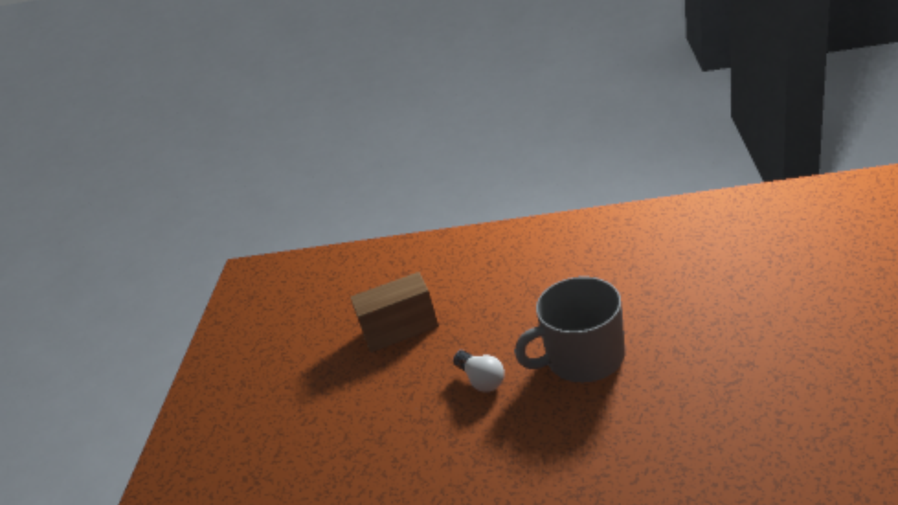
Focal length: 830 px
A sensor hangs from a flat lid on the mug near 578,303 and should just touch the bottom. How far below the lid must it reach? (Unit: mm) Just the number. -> 61
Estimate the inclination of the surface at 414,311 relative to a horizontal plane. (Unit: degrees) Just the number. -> 90
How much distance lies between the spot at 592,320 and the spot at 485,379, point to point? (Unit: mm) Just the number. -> 127
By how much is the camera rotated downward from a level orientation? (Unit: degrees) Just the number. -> 35
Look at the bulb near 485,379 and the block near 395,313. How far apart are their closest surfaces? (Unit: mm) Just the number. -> 70
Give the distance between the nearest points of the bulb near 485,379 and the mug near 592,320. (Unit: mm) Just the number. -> 16
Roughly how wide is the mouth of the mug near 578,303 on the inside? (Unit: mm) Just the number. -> 74
